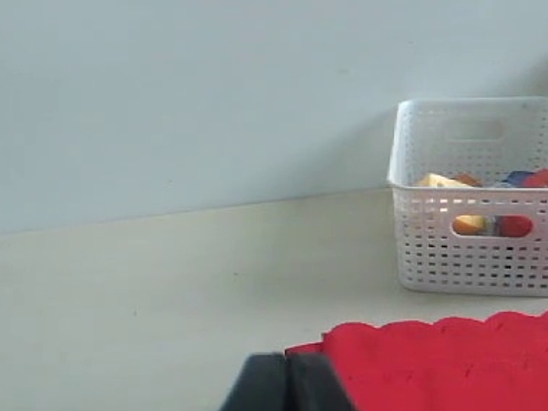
Of the two, the spot at <547, 229> and the spot at <532, 155>, which is closest to the camera?
the spot at <547, 229>
What's the camera's distance to the spot at <357, 68>? Report lengths in centimetres. A rough figure will do.
59cm
Say which is more distant from the camera: the spot at <184, 338> or the spot at <245, 138>.
the spot at <245, 138>
How do the spot at <210, 370> and the spot at <302, 161> compare, which is closer to the camera?
the spot at <210, 370>
